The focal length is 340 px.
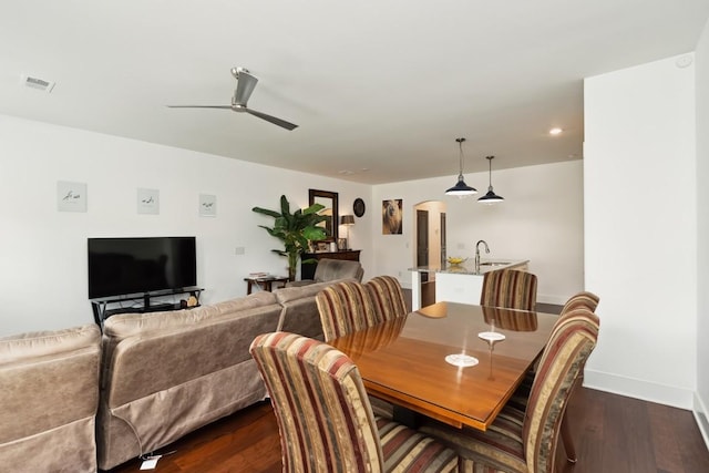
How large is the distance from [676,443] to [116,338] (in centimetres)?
337

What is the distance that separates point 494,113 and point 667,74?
1.37 meters

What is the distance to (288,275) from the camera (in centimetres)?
640

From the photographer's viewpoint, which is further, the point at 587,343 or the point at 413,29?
the point at 413,29

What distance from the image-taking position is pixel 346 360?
3.07 ft

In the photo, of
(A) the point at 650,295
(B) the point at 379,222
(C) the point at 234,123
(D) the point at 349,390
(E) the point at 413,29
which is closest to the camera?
(D) the point at 349,390

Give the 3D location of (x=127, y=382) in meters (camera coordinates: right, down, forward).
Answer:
(-1.20, 0.77, 1.81)

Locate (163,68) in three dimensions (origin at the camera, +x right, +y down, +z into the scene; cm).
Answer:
(-144, -127, 258)

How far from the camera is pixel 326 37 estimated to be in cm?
219

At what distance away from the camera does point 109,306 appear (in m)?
4.41

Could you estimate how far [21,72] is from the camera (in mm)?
2660

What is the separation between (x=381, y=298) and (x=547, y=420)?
126 centimetres

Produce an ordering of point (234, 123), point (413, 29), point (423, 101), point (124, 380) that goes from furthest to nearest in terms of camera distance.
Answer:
point (234, 123) > point (423, 101) > point (413, 29) > point (124, 380)

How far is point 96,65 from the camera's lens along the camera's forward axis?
2545 mm

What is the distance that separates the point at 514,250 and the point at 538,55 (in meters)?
4.74

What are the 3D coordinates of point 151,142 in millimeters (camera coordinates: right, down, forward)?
(-2781, -1288, 4684)

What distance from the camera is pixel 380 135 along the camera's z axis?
4.38m

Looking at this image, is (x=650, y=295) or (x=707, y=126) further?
(x=650, y=295)

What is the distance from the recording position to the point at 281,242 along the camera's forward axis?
6367 mm

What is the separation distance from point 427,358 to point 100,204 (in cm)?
455

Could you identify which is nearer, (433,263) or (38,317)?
(38,317)

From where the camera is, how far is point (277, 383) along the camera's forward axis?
1120 mm

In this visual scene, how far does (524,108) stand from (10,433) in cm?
438
